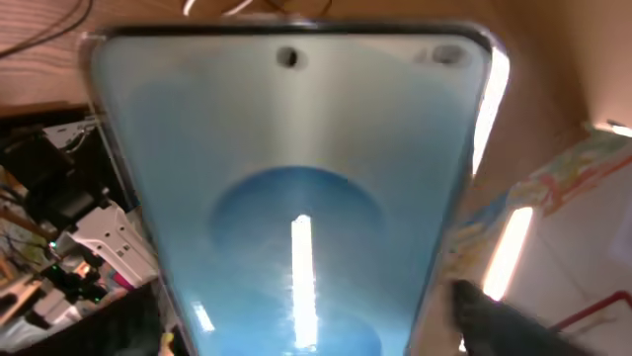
- Depth estimate for the phone at 295,169, please. Reply in plain English.
- Looks like 76 mm.
- How far across, left or right, is the phone at 295,169 from the jaws? Reply in plain English.
- 4 mm left, roughly.
